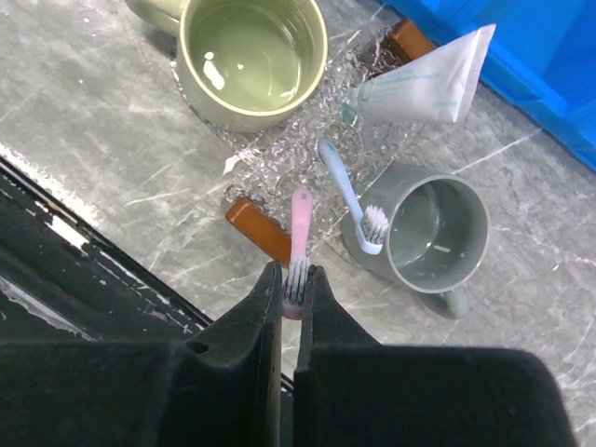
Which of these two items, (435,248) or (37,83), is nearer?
(37,83)

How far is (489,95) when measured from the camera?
1.276 ft

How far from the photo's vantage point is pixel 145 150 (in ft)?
1.08

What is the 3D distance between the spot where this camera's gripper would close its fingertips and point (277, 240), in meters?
0.13

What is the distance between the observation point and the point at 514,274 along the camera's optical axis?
0.43 meters

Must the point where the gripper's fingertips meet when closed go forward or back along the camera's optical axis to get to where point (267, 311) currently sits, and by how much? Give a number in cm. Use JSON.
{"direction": "back", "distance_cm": 5.2}

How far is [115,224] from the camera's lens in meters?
0.33

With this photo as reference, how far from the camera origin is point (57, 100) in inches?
12.13

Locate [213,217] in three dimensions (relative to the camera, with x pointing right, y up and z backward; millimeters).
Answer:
(-72, 5, -349)

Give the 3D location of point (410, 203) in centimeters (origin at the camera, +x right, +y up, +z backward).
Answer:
(10.7, 1.9, -38.3)

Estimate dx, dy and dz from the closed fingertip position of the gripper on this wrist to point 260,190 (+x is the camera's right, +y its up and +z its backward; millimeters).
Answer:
(-26, 41, -136)

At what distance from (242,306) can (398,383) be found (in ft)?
0.24

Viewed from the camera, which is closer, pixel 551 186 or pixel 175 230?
pixel 175 230

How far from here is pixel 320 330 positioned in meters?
0.09

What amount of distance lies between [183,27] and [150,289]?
21.1cm

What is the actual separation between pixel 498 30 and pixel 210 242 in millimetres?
337

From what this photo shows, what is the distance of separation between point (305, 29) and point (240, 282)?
0.21m

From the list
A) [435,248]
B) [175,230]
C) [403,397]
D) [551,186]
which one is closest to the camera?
[403,397]

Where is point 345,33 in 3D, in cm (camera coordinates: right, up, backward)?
(4.1, 16.5, -34.7)

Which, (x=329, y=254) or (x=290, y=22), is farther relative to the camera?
(x=329, y=254)

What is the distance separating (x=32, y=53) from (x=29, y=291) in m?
0.18

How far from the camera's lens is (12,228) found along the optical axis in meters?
0.32

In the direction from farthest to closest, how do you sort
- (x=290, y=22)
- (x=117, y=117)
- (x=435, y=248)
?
(x=435, y=248) > (x=117, y=117) > (x=290, y=22)

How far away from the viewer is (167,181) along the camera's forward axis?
0.34 meters

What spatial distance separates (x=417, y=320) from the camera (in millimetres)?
415

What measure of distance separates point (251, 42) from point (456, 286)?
25.4cm

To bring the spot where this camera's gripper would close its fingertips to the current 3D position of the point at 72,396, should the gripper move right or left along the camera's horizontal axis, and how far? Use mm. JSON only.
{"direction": "left", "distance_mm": 17}
